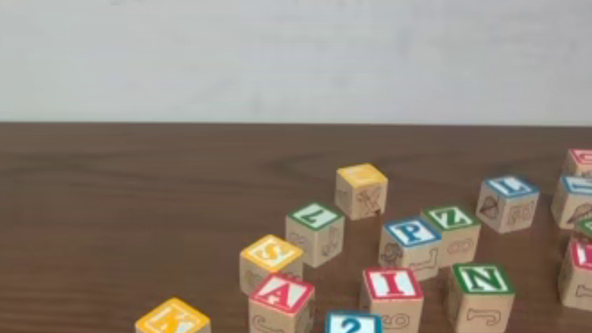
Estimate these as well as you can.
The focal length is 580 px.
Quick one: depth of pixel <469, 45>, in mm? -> 590mm.
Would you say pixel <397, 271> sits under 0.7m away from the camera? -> Yes.
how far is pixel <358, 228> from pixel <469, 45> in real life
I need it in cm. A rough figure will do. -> 25cm.
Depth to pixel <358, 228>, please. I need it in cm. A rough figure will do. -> 44cm.
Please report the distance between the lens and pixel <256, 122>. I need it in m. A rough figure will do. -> 0.62m.
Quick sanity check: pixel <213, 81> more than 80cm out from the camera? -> No.
